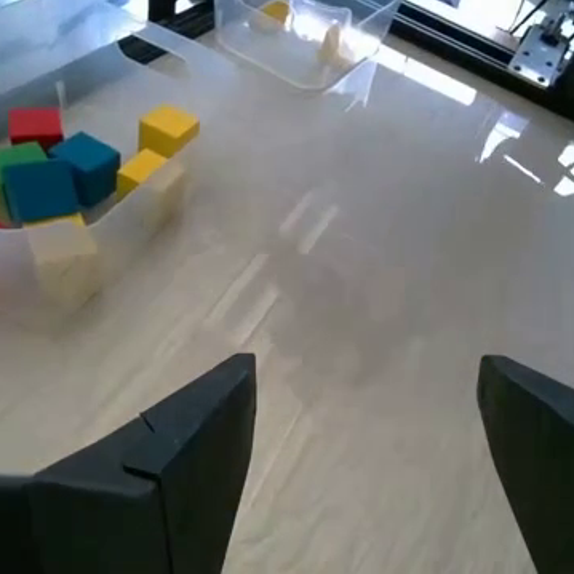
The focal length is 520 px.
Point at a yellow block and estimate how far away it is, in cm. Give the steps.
Position in the image: (168, 127)
Edge pixels: (139, 123), (192, 137)
Apparent span = √((192 - 139)² + (137 - 123)²) = 55 px
Physical span ≈ 3.8 cm
Depth = focal length × physical span / apparent span = 520 × 3.8 / 55 = 35.9 cm
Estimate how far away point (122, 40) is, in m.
0.376
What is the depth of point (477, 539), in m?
0.260
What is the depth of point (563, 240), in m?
0.440
